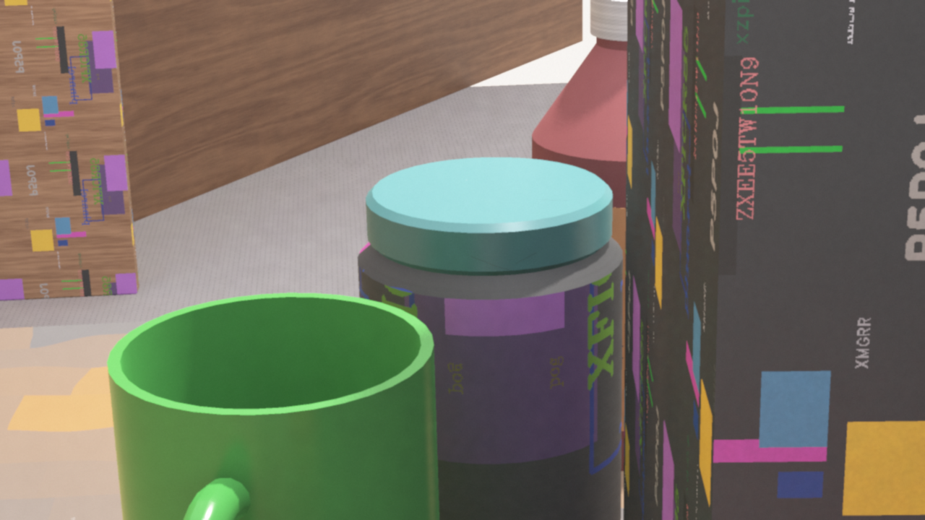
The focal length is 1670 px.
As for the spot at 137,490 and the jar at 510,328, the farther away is the jar at 510,328.
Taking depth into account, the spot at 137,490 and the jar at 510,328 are 11.8 centimetres apart.
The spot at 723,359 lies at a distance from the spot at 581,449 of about 22.7 centimetres.
